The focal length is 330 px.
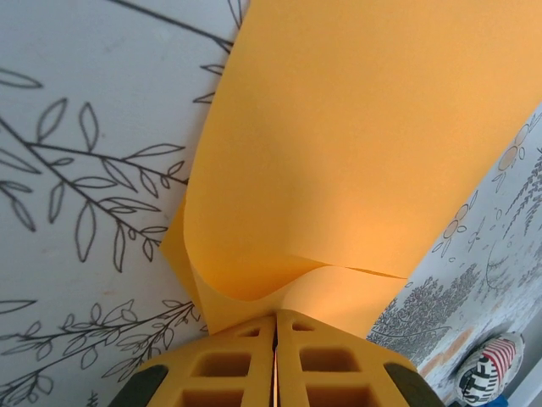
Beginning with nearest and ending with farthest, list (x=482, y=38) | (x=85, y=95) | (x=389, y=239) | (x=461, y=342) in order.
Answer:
(x=85, y=95)
(x=482, y=38)
(x=389, y=239)
(x=461, y=342)

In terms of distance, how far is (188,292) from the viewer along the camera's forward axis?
0.070m

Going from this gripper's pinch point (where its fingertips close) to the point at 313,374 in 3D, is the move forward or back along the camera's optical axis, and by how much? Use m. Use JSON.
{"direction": "back", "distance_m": 0.033}

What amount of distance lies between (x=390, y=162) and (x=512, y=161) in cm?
8.8

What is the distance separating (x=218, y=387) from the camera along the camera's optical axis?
5.9cm

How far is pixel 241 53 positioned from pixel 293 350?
57 mm

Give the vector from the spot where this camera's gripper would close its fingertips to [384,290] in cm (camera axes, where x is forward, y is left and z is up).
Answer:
(3.3, -4.2, 0.2)

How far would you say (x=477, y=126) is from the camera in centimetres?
10.8

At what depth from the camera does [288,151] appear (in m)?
0.067

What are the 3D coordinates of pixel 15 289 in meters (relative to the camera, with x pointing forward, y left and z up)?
(0.049, 0.037, -0.013)

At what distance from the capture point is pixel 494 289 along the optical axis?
9.79 inches

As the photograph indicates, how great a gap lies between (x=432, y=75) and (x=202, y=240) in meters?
0.068

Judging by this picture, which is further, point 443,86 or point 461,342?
point 461,342

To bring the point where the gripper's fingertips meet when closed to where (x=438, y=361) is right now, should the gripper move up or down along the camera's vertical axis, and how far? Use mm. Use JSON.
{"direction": "down", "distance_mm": 88}

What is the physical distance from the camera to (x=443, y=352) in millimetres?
252

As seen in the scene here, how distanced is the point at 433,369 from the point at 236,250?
0.262m

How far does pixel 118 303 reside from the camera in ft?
0.199

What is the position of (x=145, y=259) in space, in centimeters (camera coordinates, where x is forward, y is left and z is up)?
(5.9, 2.2, -1.0)

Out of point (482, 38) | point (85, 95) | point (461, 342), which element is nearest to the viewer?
point (85, 95)

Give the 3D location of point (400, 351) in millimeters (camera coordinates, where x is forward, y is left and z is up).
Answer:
(183, -74, -82)

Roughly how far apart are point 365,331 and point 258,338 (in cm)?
7.6

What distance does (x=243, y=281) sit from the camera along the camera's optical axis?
0.253 ft

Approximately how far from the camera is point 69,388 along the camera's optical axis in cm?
6.4

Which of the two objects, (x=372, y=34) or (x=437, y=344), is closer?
(x=372, y=34)

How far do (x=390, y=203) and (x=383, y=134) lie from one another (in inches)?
1.01

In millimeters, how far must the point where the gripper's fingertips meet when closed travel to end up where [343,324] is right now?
37

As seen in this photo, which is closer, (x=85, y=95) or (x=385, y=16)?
(x=85, y=95)
